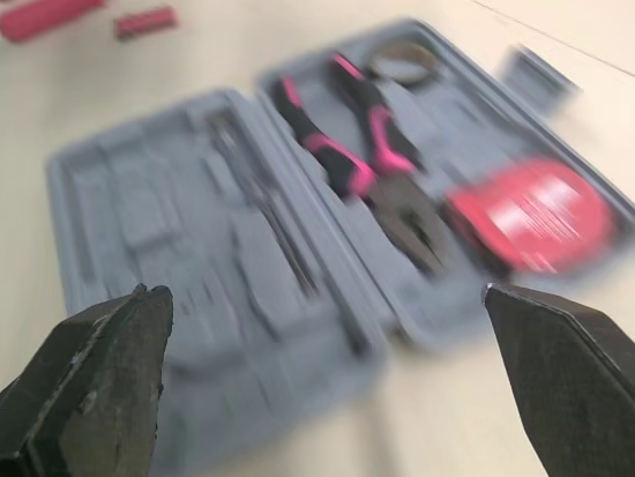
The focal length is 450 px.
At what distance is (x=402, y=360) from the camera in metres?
0.198

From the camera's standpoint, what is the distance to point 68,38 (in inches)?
14.96

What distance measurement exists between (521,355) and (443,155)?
0.594ft

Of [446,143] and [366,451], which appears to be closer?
[366,451]

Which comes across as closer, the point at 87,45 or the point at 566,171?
the point at 566,171

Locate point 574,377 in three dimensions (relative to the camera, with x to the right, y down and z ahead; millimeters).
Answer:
(40, 22, 70)

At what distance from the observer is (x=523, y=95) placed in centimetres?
27.0

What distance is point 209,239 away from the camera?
0.234 m

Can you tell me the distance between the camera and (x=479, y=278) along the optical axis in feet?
0.688

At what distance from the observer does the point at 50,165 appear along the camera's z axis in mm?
248

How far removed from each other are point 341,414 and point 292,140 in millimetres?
140

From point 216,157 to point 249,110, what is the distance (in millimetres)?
33

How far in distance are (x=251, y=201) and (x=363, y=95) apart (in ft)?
0.296

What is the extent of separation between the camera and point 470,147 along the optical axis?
0.255 meters

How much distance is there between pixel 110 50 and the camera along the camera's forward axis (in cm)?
36.4

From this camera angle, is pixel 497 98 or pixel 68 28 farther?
pixel 68 28

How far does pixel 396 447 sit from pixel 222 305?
98mm

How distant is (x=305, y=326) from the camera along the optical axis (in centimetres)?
20.0

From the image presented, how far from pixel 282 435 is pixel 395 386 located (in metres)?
0.053

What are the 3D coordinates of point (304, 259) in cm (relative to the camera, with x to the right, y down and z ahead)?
(-0.7, 1.0, 21.3)

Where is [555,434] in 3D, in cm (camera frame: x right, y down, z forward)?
(4.0, 3.3, 7.5)

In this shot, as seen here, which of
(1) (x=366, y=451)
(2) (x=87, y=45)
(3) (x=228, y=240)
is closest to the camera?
(1) (x=366, y=451)

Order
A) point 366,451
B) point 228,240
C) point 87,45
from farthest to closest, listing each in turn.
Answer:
point 87,45, point 228,240, point 366,451
